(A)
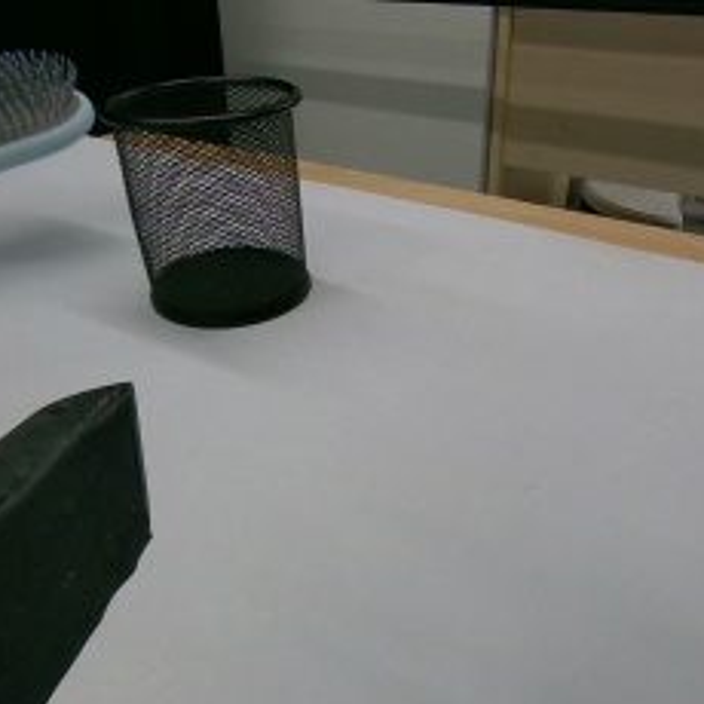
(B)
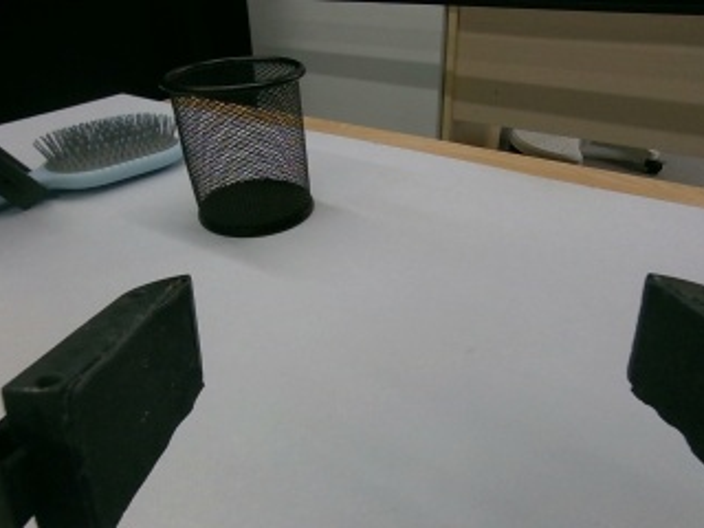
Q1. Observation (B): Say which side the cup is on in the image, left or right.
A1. Left

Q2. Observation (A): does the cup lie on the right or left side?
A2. Left

